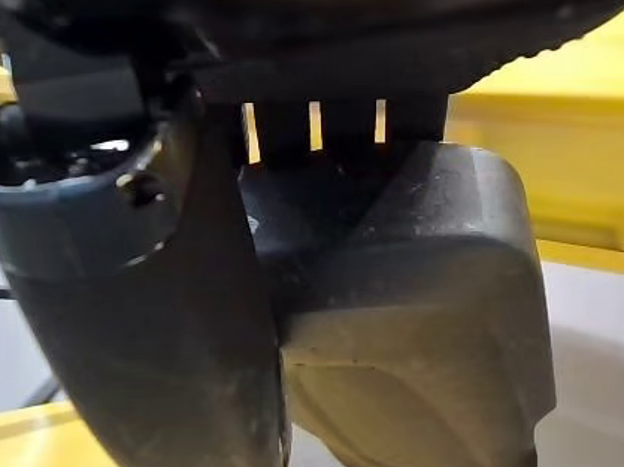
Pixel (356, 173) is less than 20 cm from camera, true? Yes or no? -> Yes
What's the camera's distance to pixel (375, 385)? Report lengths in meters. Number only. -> 0.101
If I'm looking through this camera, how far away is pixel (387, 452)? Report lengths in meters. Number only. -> 0.109
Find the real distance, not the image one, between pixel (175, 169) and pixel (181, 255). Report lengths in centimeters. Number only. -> 1.3
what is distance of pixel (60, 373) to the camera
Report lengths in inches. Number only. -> 2.7
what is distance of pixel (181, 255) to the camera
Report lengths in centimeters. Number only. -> 6.4
